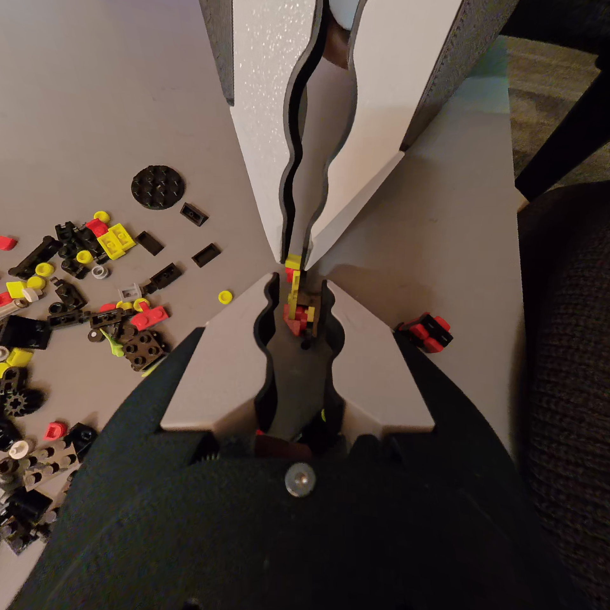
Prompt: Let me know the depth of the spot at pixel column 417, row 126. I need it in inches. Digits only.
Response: 3

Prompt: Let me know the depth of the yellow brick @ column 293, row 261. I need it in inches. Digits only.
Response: 5

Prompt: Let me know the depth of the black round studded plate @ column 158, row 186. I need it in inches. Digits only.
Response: 7

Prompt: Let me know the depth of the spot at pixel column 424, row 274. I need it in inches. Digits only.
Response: 7

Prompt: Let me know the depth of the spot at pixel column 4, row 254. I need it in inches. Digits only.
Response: 6

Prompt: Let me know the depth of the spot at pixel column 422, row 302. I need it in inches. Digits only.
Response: 6

